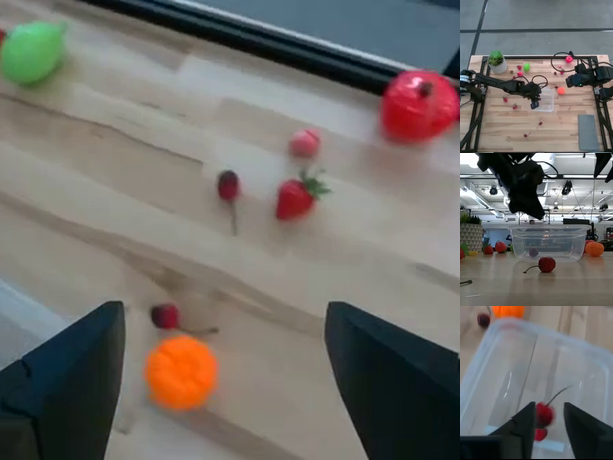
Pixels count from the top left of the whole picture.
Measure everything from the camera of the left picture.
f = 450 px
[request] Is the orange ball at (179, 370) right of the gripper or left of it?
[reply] Left
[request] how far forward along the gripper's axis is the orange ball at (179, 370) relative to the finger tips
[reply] 0.166 m
